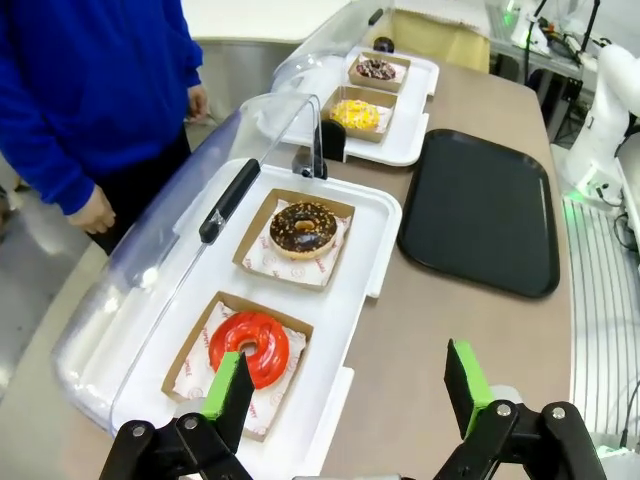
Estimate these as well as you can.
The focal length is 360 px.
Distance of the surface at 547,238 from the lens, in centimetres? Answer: 52.9
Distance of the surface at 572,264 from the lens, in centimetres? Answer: 64.5
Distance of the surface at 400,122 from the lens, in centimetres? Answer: 69.9
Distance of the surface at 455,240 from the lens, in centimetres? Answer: 52.4
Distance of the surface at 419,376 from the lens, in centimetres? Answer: 40.2
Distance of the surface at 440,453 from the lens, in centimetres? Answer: 34.6
